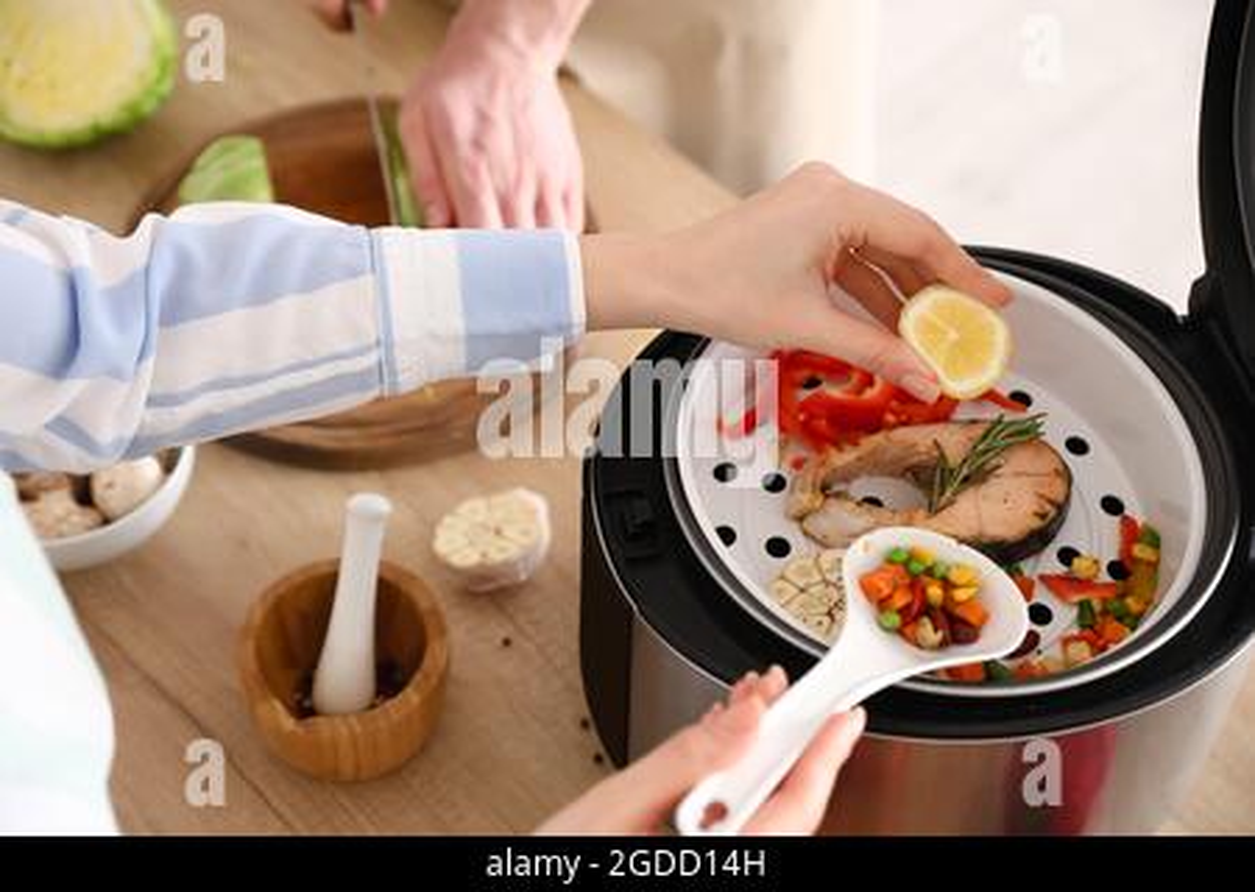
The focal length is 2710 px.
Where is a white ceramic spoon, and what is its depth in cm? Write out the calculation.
Location: (852, 678)
Opposite edges: (679, 829), (988, 558)
Size in the image = sqrt((988 - 679)^2 + (829 - 558)^2) = 411 px
True size ≈ 18.2 cm
Distance from the camera = focal length * true size / size in the image = 2710 * 18.2 / 411 = 120.0 cm
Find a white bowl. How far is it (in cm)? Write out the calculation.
Location: (126, 525)
Opposite edges: (59, 570), (193, 466)
Size in the image = sqrt((193 - 59)^2 + (570 - 466)^2) = 170 px
True size ≈ 9.2 cm
Distance from the camera = focal length * true size / size in the image = 2710 * 9.2 / 170 = 146.7 cm
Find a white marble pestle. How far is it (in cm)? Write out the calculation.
Location: (352, 611)
Opposite edges: (338, 714), (369, 494)
Size in the image = sqrt((369 - 338)^2 + (714 - 494)^2) = 222 px
True size ≈ 11.1 cm
Distance from the camera = focal length * true size / size in the image = 2710 * 11.1 / 222 = 135.5 cm
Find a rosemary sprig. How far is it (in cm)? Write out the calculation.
Location: (980, 458)
Opposite edges: (930, 494), (1044, 416)
Size in the image = sqrt((1044 - 930)^2 + (494 - 416)^2) = 138 px
True size ≈ 7.0 cm
Distance from the camera = focal length * true size / size in the image = 2710 * 7.0 / 138 = 137.5 cm
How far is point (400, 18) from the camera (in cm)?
182.3
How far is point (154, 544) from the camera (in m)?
1.51
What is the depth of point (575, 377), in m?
1.58
